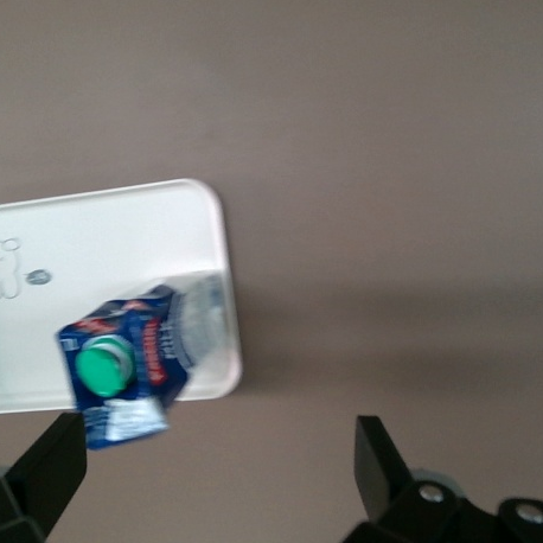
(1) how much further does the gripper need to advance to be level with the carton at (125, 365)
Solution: 12.6 cm
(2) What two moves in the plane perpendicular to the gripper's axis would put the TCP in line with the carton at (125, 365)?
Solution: Left: 7.1 cm and down: 2.2 cm
